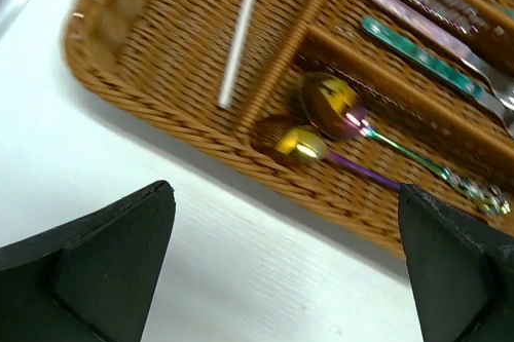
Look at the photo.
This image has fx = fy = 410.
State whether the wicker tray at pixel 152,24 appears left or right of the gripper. left
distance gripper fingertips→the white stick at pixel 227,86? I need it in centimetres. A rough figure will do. 17 cm
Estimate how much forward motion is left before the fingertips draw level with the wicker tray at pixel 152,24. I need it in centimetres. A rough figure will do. 18 cm
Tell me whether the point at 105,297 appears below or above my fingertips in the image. below
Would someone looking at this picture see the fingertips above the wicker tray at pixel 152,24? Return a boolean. false
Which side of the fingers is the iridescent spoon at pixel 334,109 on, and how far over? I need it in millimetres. right: 30 mm
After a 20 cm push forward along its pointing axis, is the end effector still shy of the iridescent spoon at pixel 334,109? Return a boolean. false
